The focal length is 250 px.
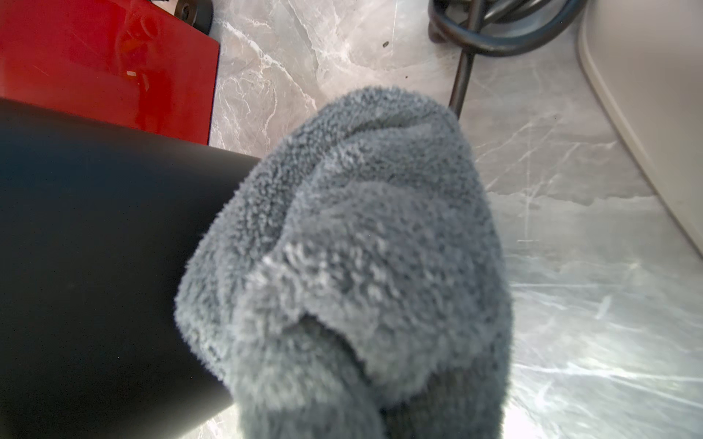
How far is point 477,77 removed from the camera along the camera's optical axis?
0.467 ft

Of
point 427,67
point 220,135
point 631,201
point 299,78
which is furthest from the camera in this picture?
point 220,135

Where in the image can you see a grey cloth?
[361, 247]

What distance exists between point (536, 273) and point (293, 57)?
0.237 meters

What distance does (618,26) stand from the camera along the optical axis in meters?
0.095

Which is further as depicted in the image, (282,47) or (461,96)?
(282,47)

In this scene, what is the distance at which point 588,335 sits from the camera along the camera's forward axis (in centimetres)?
11.5

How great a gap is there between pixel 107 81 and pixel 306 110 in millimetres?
186

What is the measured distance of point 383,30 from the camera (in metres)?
0.175

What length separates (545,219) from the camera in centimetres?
12.4

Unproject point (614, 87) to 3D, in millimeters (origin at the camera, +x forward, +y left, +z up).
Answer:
(103, -114, 50)

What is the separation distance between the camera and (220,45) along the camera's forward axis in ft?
0.952

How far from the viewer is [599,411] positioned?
0.367ft

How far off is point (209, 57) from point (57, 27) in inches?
4.74

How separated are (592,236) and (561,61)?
0.081m

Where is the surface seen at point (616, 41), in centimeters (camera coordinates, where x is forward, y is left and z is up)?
(9.7, -10.7, 6.4)

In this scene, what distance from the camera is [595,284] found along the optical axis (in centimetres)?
11.4

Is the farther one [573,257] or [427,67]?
[427,67]
